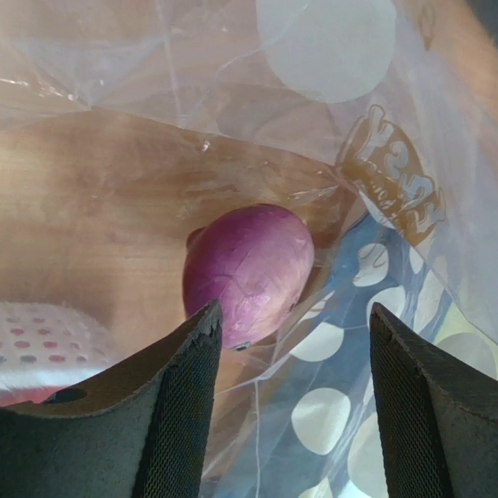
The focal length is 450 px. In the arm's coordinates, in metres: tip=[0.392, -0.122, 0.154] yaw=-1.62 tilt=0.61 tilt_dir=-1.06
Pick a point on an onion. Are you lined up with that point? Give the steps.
Onion: pixel (250, 251)
Spot straight below the gripper: (169, 167)
Offset right in the image ≈ 0.012 m
Offset up in the image ≈ -0.014 m
Image right, in the arm's axes = (cos(yaw), sin(yaw)) = (cos(-1.62), sin(-1.62)) = (-0.049, -0.999)
Image up, in the arm's axes = (-sin(yaw), cos(yaw)) = (0.999, -0.049)
Move = offset right * image right + offset up * image up = 0.012 * (-0.049, -0.999) + (-0.014) * (0.999, -0.049) = (-0.015, -0.011) m
Goal = tip + move = (0.392, -0.122) + (-0.015, -0.011) = (0.377, -0.133) m
Distance to move = sqrt((-0.015)^2 + (-0.011)^2) = 0.019 m
Lined up (within 0.02 m)? 0.019 < 0.02, so yes
